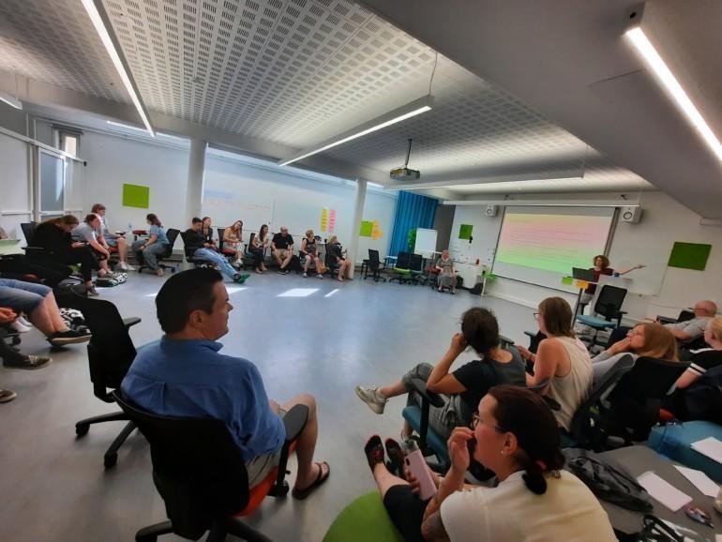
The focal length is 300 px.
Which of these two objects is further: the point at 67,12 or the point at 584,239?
the point at 584,239

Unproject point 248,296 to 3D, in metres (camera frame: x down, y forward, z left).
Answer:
(0.43, 5.04, 1.87)

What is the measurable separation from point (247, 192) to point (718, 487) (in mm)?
8364

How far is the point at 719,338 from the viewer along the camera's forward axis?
2264 millimetres

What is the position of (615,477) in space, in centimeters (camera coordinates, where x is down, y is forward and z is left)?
(77, 113, -95)

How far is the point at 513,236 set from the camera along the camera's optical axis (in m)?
8.34

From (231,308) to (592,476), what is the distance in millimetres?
1533

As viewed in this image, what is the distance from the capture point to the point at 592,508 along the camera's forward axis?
726 millimetres

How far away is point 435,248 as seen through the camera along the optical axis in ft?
34.4

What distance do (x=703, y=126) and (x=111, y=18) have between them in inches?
193

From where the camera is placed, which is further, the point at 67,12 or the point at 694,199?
the point at 694,199

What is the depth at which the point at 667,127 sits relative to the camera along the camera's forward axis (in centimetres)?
236

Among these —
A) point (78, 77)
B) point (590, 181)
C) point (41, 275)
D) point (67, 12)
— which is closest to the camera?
point (67, 12)

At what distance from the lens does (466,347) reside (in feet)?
5.34

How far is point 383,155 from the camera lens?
6215mm

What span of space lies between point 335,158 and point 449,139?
124 inches

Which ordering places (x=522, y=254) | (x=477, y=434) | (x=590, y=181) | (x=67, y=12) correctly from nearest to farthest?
(x=477, y=434)
(x=67, y=12)
(x=590, y=181)
(x=522, y=254)

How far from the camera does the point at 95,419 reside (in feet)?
5.90

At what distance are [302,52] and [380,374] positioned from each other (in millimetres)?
3176

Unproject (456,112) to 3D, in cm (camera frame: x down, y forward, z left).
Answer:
(-196, 375, -118)

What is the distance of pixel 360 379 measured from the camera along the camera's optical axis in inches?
111

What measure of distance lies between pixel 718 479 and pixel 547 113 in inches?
99.6
